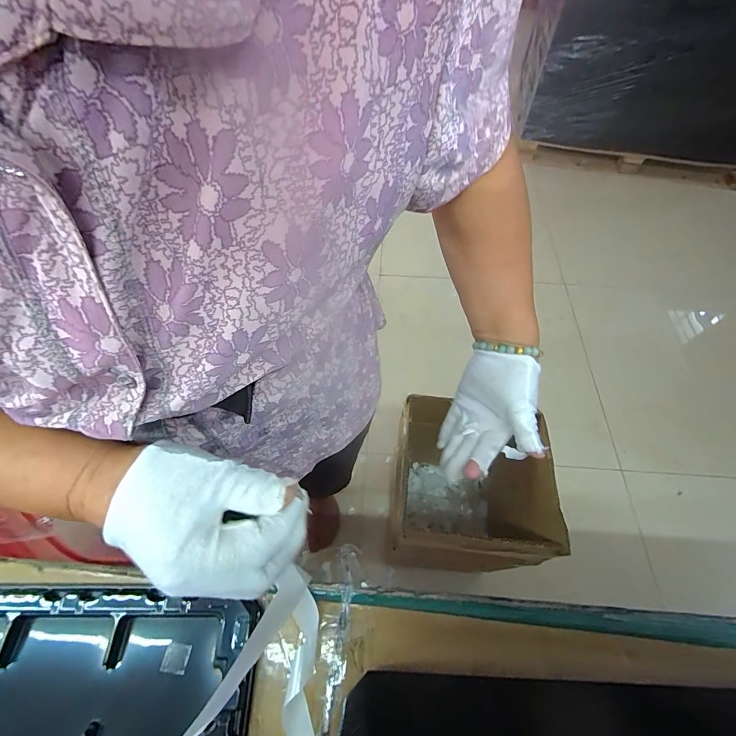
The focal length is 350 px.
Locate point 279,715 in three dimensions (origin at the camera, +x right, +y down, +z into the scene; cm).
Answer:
(-6.7, 26.3, 26.7)

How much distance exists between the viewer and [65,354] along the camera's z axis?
0.159m

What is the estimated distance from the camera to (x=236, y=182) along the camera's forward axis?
0.140 m

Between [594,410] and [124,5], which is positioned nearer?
[124,5]

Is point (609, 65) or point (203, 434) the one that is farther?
point (609, 65)

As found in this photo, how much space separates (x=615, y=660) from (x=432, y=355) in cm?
126.8

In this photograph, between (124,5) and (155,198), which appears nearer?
(124,5)

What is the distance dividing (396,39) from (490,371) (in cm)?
29.7

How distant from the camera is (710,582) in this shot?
0.852m

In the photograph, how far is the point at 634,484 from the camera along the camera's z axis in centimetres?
104.4

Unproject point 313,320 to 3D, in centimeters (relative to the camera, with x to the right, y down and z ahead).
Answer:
(-3.7, -3.2, 23.8)

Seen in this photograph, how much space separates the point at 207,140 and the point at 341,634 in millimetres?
339

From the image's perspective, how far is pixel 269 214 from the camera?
15.7cm

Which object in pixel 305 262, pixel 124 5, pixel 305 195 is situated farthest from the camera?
pixel 305 262

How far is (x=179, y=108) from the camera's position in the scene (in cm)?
12.9

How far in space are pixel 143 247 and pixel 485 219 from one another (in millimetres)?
290

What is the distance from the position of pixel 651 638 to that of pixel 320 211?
0.406 m

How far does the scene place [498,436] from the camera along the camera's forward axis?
37.8cm

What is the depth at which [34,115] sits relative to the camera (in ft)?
0.359

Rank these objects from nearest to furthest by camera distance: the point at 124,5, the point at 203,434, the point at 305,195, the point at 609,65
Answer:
the point at 124,5 < the point at 305,195 < the point at 203,434 < the point at 609,65

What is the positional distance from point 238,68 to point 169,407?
0.529 ft

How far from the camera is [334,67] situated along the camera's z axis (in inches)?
5.31

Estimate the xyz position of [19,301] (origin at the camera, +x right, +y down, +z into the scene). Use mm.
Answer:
(-139, -27, 140)
